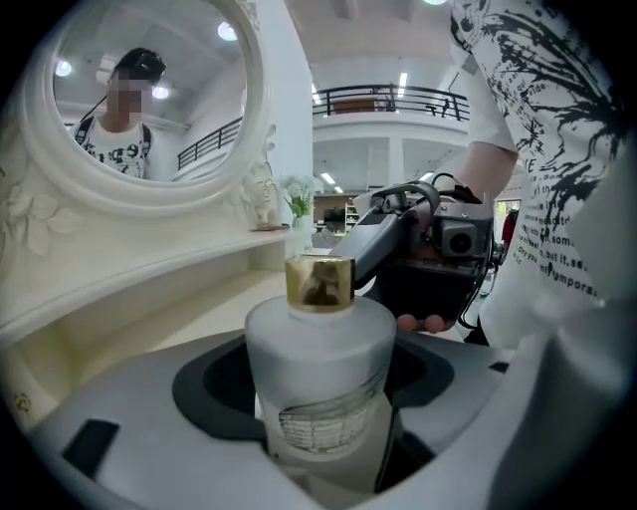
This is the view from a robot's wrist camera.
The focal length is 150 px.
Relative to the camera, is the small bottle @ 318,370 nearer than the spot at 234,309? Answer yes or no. Yes.
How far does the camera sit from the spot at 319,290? 3 inches.
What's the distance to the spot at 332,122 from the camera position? 93 inches.
